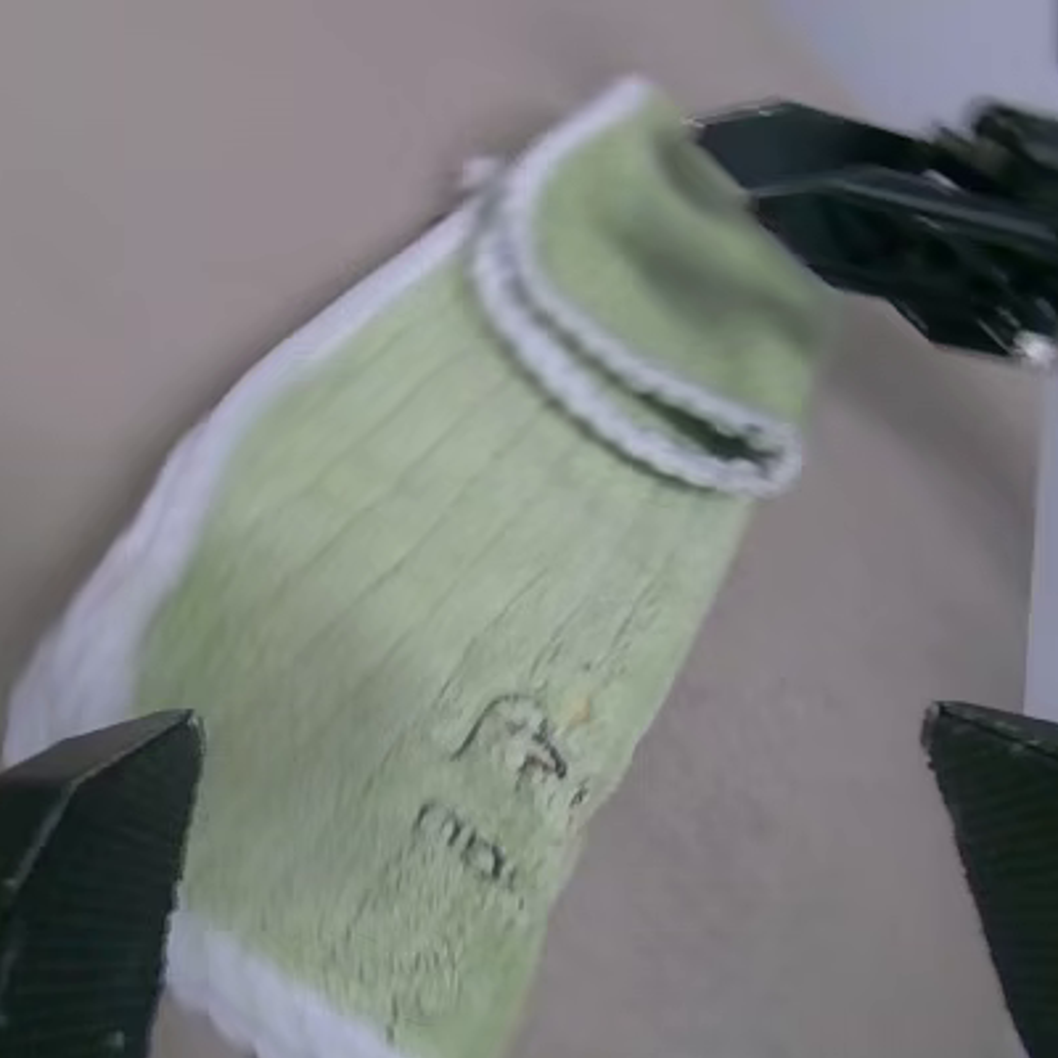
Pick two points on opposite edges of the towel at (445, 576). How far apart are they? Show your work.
Real size ≈ 12.3 cm
Endpoints: (211, 415), (651, 718)
Size in pixels = √((651 − 211)² + (718 − 415)²) = 534 px
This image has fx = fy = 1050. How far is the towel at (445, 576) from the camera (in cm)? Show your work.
Depth = focal length × real size ÷ size in pixels = 1050 × 12.3 ÷ 534 = 24.2 cm
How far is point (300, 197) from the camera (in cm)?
27.3
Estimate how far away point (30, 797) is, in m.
0.073
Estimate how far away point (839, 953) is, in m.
0.257
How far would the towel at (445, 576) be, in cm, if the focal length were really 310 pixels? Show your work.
Depth = focal length × real size ÷ size in pixels = 310 × 12.3 ÷ 534 = 7.1 cm
